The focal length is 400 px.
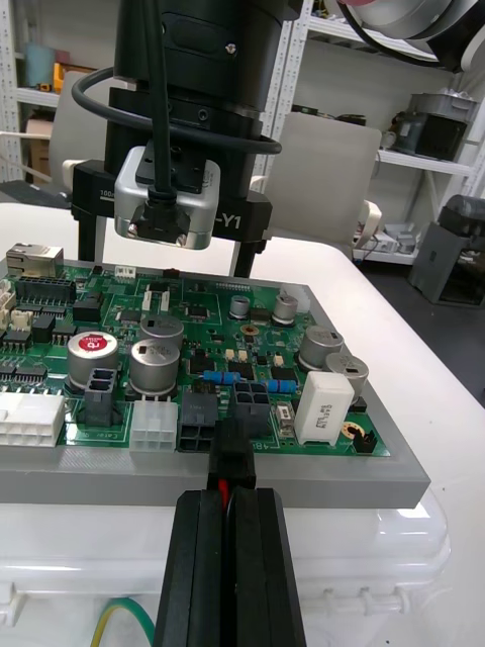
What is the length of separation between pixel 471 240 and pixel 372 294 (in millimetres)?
2240

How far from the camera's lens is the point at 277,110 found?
7.118 feet

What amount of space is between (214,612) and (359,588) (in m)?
0.102

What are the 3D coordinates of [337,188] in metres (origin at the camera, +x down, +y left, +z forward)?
(-0.595, -0.441, 1.763)

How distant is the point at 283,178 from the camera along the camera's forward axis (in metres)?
1.743

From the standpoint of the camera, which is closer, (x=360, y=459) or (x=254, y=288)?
(x=360, y=459)

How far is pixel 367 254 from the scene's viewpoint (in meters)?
2.766

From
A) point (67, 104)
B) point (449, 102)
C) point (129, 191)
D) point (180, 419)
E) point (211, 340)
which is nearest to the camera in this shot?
point (180, 419)

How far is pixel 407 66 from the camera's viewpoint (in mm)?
2537

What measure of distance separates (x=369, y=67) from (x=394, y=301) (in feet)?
4.983

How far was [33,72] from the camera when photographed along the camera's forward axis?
212.7cm

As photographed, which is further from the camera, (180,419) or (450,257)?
(450,257)

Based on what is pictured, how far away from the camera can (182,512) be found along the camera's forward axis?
95 millimetres

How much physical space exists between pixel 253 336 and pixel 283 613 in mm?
133

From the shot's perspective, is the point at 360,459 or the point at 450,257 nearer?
the point at 360,459

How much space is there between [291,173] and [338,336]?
5.582 ft

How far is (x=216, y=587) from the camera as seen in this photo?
0.262 ft

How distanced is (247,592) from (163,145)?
0.444 feet

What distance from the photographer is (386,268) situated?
299.9cm

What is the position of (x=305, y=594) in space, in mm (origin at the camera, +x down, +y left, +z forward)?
(102, -25, 147)

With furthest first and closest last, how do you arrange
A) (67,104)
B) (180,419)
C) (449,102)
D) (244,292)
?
(449,102) → (67,104) → (244,292) → (180,419)

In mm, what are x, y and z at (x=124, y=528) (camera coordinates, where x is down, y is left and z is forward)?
(70, 39, 133)

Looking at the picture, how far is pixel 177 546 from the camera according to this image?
87mm
